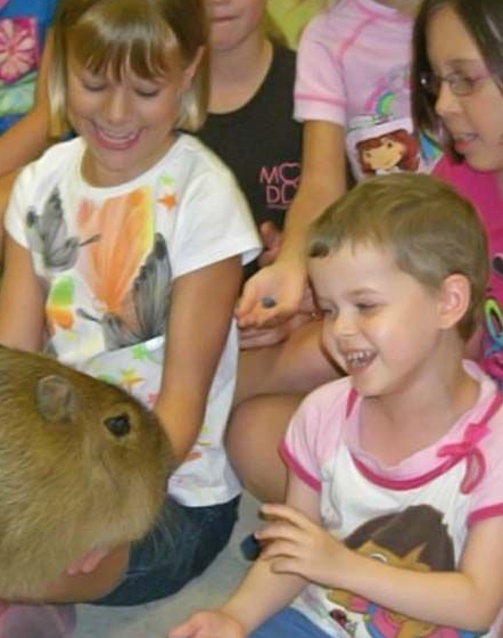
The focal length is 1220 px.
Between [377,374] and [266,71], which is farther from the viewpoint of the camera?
[266,71]

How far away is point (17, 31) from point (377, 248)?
1476mm

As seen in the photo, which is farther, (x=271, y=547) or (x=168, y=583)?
(x=168, y=583)

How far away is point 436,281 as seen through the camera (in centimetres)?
149

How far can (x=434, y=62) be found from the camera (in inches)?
67.4

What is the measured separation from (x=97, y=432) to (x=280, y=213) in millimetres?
958

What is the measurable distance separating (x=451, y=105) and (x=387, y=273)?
339 millimetres

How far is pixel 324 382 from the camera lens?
2185 millimetres

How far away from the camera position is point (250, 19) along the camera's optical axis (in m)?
2.27

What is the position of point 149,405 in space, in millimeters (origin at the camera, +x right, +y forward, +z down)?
(-157, 1885, 133)

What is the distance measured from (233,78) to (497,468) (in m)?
1.12

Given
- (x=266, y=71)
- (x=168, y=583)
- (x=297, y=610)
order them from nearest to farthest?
(x=297, y=610) < (x=168, y=583) < (x=266, y=71)

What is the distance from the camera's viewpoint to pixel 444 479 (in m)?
1.53

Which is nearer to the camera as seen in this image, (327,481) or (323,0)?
(327,481)

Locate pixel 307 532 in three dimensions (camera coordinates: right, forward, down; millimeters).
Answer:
(67, 1453, 255)

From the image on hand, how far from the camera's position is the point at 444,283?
149 centimetres

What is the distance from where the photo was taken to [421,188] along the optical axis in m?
1.52

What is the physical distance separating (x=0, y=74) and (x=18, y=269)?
0.89m

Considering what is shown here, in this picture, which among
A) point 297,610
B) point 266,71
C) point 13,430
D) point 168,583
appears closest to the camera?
point 13,430

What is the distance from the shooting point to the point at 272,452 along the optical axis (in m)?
2.04

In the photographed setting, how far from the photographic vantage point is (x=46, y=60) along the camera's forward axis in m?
2.50

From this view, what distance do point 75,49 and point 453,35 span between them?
56 cm

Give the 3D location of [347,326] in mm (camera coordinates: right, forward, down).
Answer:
(117, 1485, 9)
